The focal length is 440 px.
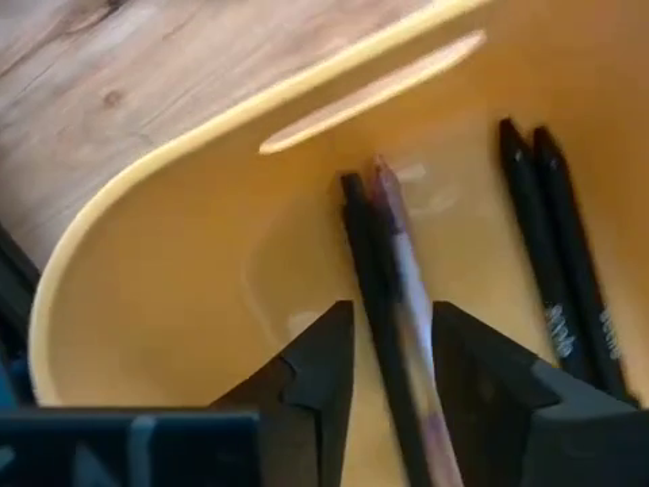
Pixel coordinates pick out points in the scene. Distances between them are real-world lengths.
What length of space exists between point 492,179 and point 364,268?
2.13 inches

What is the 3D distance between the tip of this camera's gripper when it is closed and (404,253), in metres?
0.040

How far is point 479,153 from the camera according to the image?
146mm

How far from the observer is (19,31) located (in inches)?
5.51

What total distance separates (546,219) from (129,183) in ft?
0.428

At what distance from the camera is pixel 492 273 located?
152mm

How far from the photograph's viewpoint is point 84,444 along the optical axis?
0.036 meters

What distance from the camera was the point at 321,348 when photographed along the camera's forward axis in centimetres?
7.7

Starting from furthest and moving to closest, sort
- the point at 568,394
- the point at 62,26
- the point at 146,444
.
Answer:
the point at 62,26 → the point at 568,394 → the point at 146,444

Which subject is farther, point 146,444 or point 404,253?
point 404,253

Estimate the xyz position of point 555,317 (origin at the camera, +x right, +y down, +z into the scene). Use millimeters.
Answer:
(82, 26, 149)

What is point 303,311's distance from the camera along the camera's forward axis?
6.10 inches

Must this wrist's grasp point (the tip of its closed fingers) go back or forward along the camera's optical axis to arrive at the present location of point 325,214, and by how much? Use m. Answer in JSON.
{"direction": "forward", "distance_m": 0.041}

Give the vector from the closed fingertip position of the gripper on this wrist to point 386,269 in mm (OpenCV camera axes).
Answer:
(2, -11, 40)

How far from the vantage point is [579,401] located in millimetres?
57

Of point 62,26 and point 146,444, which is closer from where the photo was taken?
point 146,444

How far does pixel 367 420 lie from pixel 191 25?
0.479ft

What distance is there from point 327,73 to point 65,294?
0.054m

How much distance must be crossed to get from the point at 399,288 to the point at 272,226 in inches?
1.88

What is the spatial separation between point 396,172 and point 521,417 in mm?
101

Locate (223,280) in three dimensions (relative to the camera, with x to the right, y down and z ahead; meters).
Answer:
(-0.031, 0.012, 0.138)

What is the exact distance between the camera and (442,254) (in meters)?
0.151

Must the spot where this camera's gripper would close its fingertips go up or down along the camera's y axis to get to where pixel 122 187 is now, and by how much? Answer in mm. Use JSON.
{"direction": "up", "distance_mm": 28}

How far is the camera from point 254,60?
0.142 m

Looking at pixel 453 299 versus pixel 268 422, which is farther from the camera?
pixel 453 299

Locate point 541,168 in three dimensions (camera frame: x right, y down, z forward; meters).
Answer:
(0.073, -0.025, 0.142)

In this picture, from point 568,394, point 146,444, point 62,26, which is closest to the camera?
point 146,444
